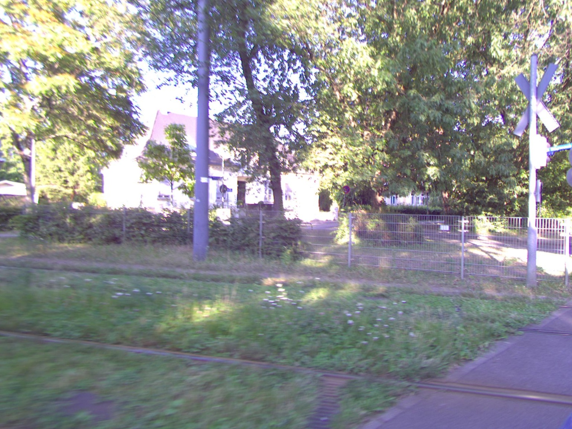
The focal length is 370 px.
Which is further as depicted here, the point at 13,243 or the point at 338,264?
the point at 13,243

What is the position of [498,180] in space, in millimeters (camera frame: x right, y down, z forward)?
(13833, -2123, 23296)

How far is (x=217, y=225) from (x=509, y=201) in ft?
59.3

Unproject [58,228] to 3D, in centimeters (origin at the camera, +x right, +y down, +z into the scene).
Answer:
(-801, 49, 1348)

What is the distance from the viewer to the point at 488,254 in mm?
10615

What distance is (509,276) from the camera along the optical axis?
760 centimetres

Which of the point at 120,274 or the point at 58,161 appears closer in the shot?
the point at 120,274

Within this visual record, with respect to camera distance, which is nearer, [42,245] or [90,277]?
[90,277]

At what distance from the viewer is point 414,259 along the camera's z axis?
9728mm

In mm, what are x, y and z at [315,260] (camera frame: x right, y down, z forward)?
(784, 1141, 9530)

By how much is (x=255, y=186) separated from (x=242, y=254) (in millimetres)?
5264

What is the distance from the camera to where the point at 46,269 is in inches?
328

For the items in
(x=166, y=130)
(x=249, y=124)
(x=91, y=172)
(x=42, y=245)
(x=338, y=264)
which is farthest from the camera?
(x=91, y=172)

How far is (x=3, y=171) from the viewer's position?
4341 centimetres

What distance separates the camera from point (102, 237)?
12.7m

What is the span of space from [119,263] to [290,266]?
412 cm

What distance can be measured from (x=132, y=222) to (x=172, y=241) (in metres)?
1.68

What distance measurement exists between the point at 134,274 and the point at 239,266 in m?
2.23

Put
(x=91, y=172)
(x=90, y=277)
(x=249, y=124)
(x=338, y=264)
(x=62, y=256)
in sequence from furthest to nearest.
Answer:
1. (x=91, y=172)
2. (x=62, y=256)
3. (x=249, y=124)
4. (x=338, y=264)
5. (x=90, y=277)

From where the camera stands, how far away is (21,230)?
14.0 meters

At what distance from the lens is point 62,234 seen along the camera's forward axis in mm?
13290

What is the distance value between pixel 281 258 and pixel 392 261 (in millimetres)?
2955

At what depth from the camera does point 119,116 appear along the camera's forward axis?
57.5 feet
